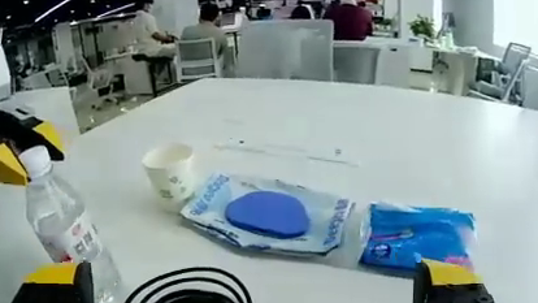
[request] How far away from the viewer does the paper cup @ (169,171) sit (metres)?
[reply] Somewhere near 0.354 m.
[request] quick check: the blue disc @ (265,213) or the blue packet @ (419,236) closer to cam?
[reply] The blue packet, it seems.
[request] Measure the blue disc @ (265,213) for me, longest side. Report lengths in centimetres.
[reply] About 11.3 cm.
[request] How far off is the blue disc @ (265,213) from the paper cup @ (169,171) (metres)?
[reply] Close to 0.139 m.
